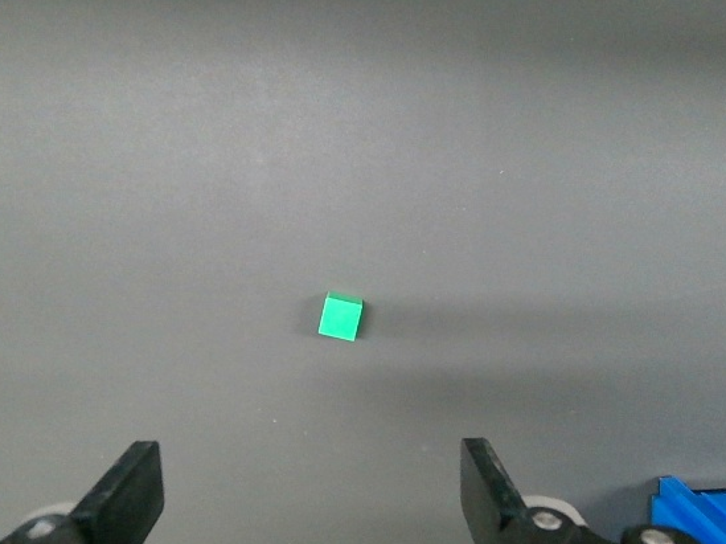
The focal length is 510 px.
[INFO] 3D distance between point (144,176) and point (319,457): 34.2 cm
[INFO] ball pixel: not in this picture
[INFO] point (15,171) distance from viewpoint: 50.3 cm
